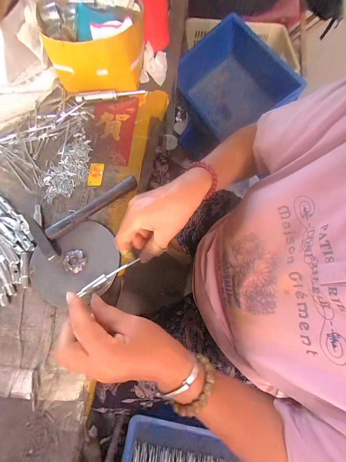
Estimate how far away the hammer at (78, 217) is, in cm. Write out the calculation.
Opposite edges: (29, 228), (137, 185)
True span across the view ≈ 18.7 cm
Span in the image = √((137 - 29)² + (228 - 185)²) = 116 px
Focal length ≈ 190 px
Depth = focal length · true span / span in the image = 190 · 18.7 / 116 = 30.6 cm
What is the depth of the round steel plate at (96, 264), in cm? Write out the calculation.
Opposite edges: (34, 289), (110, 231)
True span across the view ≈ 14.1 cm
Span in the image = √((110 - 34)² + (289 - 231)²) = 96 px
Depth = focal length · true span / span in the image = 190 · 14.1 / 96 = 27.9 cm
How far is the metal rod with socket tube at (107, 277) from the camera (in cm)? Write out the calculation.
Opposite edges: (79, 297), (138, 257)
True span across the view ≈ 10.1 cm
Span in the image = √((138 - 79)² + (297 - 257)²) = 71 px
Depth = focal length · true span / span in the image = 190 · 10.1 / 71 = 27.0 cm
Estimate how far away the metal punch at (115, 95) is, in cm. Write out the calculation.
Opposite edges: (74, 98), (146, 93)
True span across the view ≈ 14.2 cm
Span in the image = √((146 - 74)² + (98 - 93)²) = 72 px
Depth = focal length · true span / span in the image = 190 · 14.2 / 72 = 37.5 cm
